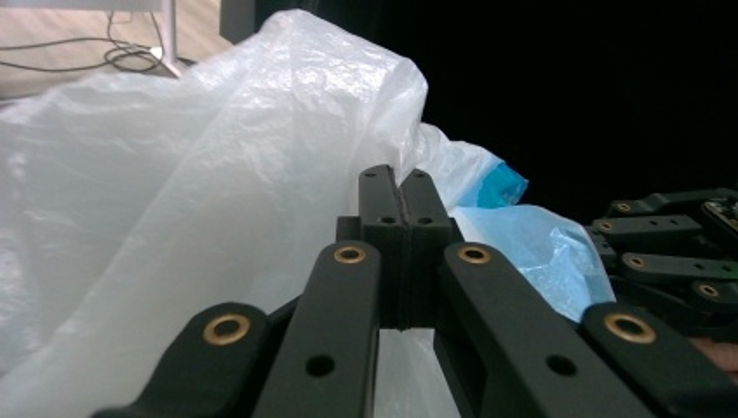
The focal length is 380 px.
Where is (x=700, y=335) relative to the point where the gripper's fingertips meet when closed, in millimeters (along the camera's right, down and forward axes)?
(119, 52, 32)

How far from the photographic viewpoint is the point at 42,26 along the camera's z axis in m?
1.79

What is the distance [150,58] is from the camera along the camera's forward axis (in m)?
1.84

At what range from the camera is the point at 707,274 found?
0.438ft

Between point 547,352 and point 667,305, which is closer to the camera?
point 547,352

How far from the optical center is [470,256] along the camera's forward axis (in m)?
0.07

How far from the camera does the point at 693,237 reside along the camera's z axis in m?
0.16

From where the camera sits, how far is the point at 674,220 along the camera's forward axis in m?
0.16

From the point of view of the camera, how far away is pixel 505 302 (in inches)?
2.44

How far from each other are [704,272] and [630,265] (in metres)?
0.02

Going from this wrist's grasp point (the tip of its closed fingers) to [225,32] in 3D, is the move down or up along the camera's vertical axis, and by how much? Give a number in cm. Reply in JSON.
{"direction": "up", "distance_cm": 93.3}

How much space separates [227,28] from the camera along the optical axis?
195.6 centimetres

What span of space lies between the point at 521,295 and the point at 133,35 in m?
2.46

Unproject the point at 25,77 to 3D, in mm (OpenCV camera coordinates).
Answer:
(-1350, -516, 1474)

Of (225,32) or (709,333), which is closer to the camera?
(709,333)

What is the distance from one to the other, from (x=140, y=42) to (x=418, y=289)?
7.704 feet

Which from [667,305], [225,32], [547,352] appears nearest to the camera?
[547,352]

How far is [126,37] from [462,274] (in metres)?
2.42

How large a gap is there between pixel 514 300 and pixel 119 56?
87.94 inches

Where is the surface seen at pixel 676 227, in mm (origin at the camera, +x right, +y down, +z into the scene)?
(127, 8, 154)

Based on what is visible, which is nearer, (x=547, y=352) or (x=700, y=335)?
(x=547, y=352)

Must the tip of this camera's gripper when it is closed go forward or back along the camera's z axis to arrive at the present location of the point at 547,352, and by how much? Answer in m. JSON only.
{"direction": "back", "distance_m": 0.054}

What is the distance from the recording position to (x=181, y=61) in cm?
189.0

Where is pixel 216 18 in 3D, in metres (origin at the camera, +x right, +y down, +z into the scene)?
(-1.010, -1.265, 2.491)

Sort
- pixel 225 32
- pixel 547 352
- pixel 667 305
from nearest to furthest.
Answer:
pixel 547 352, pixel 667 305, pixel 225 32

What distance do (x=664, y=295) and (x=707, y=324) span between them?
0.061 ft

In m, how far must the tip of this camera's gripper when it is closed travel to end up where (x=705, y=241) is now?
0.14
